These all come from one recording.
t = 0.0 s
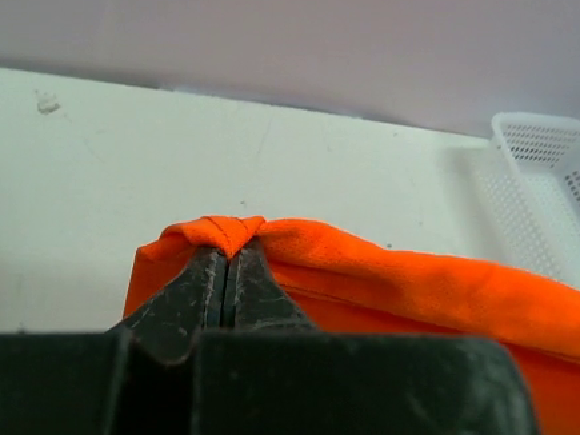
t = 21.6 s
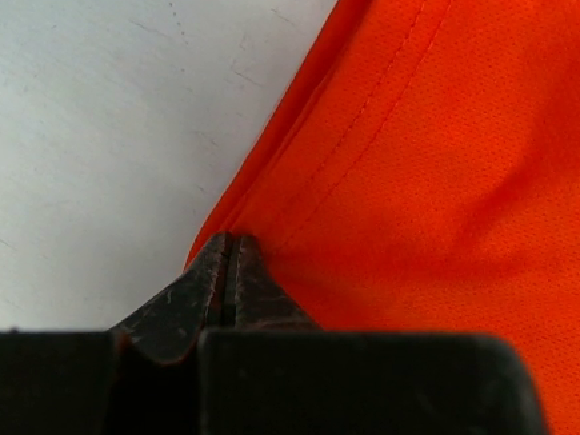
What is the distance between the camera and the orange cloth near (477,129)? Approximately 0.142 m.
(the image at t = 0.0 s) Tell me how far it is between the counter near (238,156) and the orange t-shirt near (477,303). 0.541 m
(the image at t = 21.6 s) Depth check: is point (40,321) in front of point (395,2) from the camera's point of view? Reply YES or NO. NO
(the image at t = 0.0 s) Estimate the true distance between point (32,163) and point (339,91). That's roughly 0.430 m.
